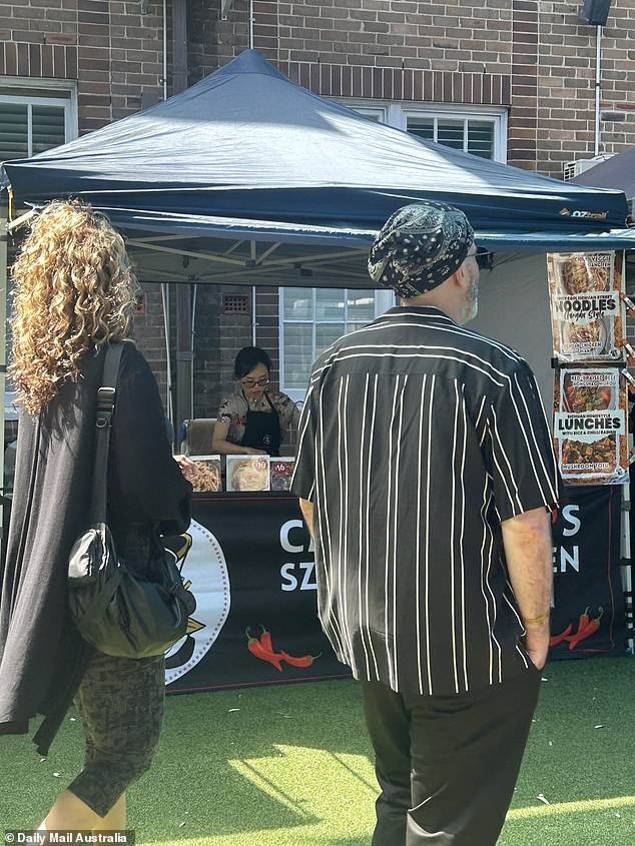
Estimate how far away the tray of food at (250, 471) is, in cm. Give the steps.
Opposite edges: (226, 473), (269, 473)
Real span ≈ 22.6 cm
Apparent span = 269 - 226 = 43 px
Focal length ≈ 990 px
Depth = focal length * real span / apparent span = 990 * 22.6 / 43 = 520.3 cm
